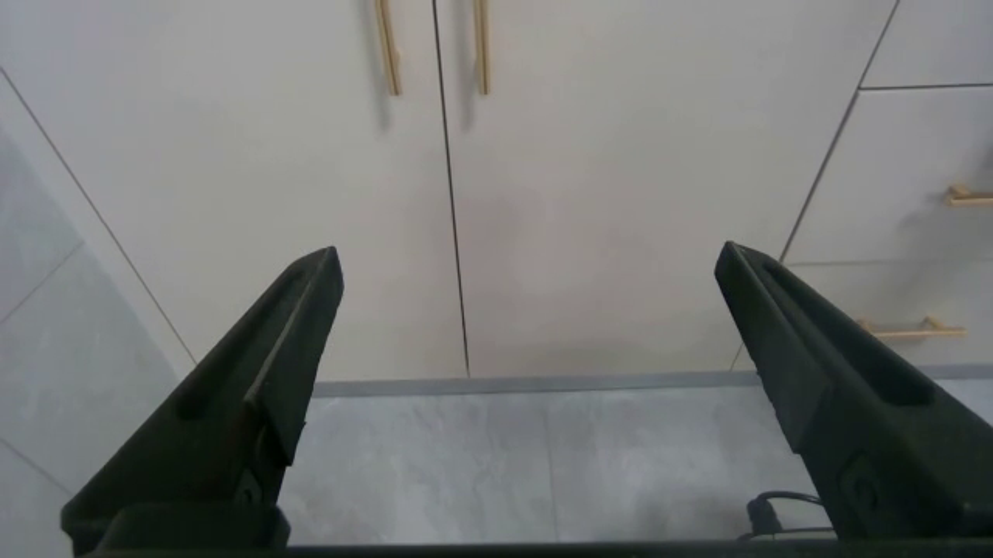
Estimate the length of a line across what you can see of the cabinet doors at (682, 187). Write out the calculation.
Physical size ≈ 39.4 cm
Endpoints: (455, 187), (809, 187)
Size in the image = 809 − 455 = 354 px
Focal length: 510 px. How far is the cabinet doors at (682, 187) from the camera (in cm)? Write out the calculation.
Depth = focal length × physical size ÷ size in the image = 510 × 39.4 ÷ 354 = 56.8 cm
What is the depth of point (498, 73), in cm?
46.7
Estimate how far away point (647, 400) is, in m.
0.854
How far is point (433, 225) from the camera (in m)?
0.581
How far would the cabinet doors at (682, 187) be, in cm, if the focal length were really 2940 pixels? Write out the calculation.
Depth = focal length × physical size ÷ size in the image = 2940 × 39.4 ÷ 354 = 327.2 cm
